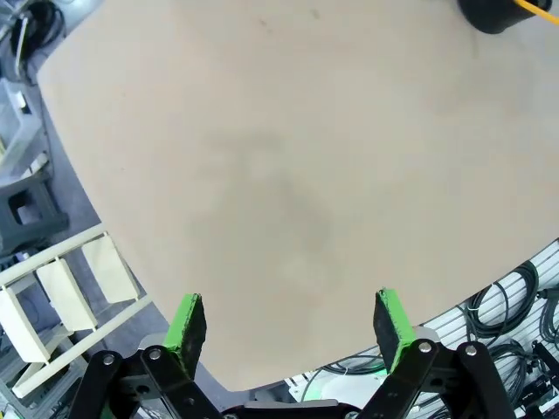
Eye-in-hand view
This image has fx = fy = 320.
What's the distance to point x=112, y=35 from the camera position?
0.32 meters
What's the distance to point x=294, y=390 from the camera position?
0.59 meters
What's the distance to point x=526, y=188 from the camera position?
0.32 meters
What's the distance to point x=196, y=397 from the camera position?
0.08 meters
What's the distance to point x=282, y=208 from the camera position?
0.36 meters
